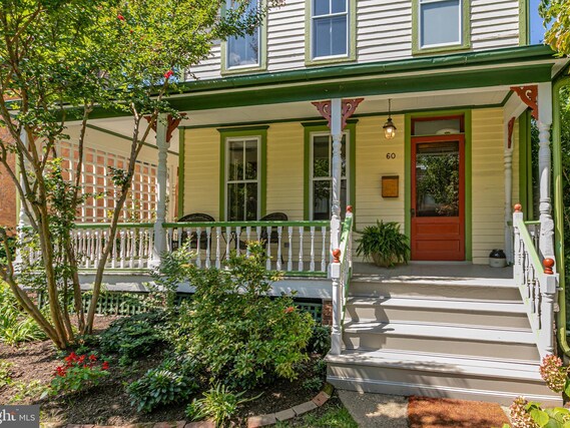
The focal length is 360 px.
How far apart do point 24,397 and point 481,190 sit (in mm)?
6675

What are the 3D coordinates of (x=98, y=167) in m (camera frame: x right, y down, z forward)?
(-4.53, -1.12, 8.76)

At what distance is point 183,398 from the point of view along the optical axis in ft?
10.4

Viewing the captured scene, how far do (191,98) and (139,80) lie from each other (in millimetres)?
951

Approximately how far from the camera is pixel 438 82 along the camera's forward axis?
15.0ft

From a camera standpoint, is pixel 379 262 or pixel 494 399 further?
pixel 379 262

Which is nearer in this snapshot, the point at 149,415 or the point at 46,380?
the point at 149,415

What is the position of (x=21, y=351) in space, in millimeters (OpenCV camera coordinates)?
(-3249, 1694, 4458)

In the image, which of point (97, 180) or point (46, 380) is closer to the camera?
point (46, 380)

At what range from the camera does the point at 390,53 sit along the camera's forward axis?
6.19m

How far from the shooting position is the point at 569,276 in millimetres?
4467

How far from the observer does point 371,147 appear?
6499 millimetres

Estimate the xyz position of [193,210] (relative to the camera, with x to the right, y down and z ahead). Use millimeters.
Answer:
(-1881, -61, 7410)

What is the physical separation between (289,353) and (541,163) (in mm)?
3672

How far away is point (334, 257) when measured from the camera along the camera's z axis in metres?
3.68

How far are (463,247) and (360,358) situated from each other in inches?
138

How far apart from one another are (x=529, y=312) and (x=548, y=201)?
4.40ft

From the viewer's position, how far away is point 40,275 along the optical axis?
450cm

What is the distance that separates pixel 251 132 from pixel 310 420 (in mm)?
5477

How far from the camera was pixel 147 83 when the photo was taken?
504cm

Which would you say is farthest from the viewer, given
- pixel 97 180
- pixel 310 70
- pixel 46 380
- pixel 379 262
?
pixel 97 180

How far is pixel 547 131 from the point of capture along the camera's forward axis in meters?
4.17

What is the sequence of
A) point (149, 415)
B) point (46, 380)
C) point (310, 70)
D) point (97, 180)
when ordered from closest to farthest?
1. point (149, 415)
2. point (46, 380)
3. point (310, 70)
4. point (97, 180)
